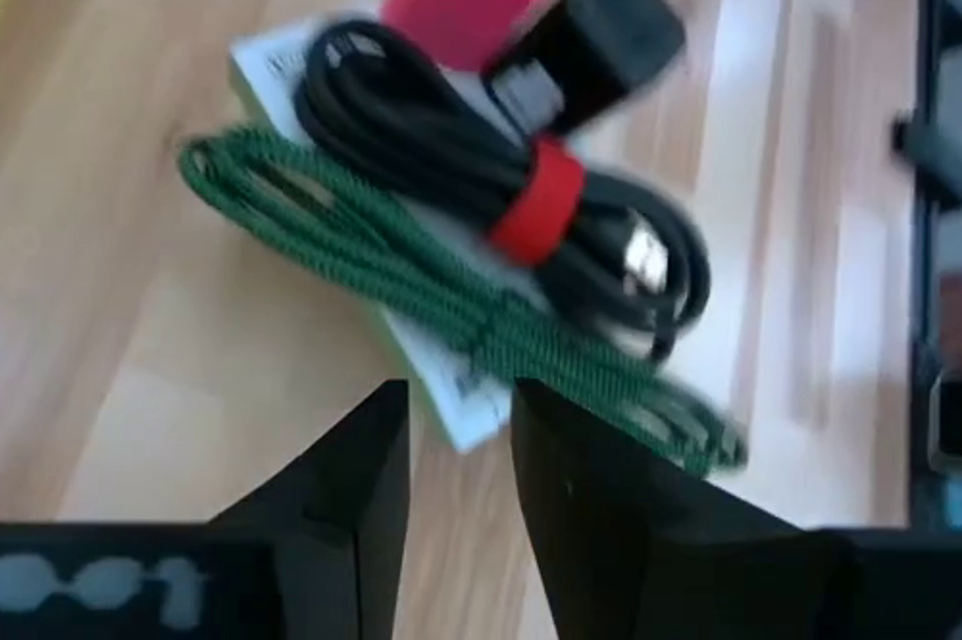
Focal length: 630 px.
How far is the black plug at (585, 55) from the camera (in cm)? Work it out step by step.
True span ≈ 2.7 cm
Edge pixels: (547, 11), (622, 98)
Span in the image = √((622 - 547)² + (98 - 11)²) = 115 px
Distance = focal length · true span / span in the image = 630 · 2.7 / 115 = 14.8 cm
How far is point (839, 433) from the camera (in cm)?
26.1
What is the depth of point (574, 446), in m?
0.078
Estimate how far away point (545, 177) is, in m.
0.143
